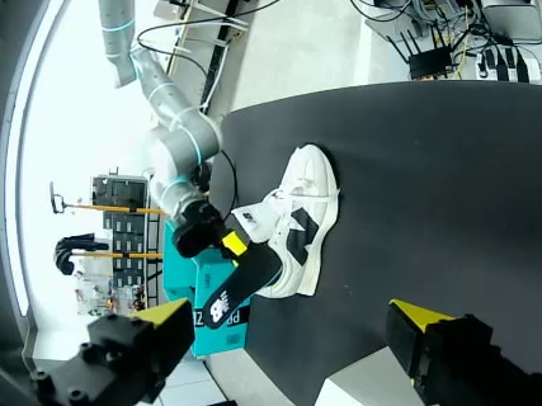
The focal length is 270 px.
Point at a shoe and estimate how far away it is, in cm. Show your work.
Position in the image: (296, 216)
Edge pixels: (250, 237), (337, 211)
Size in the image = sqrt((337 - 250)^2 + (237 - 211)^2) = 91 px
Real size: about 15.4 cm
Depth = focal length * real size / size in the image = 270 * 15.4 / 91 = 45.7 cm
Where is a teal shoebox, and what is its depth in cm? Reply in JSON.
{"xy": [180, 268], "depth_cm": 95.1}
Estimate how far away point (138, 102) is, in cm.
268.8
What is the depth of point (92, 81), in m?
2.259
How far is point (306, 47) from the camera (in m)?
1.753
